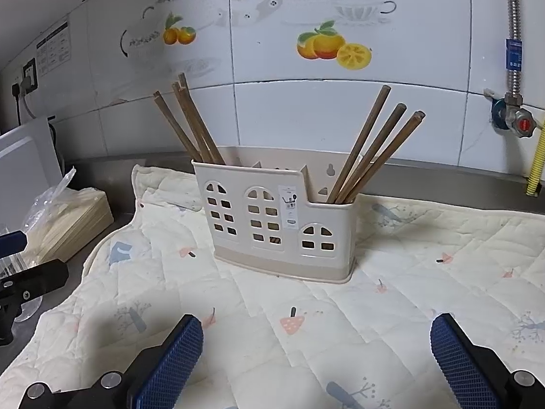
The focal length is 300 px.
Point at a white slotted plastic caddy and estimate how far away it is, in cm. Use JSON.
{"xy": [270, 216], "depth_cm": 33.3}
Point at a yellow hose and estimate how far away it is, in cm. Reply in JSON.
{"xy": [534, 174], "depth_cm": 34.5}
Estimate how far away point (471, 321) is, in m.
0.298
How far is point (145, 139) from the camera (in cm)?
48.1
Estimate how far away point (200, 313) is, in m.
0.323
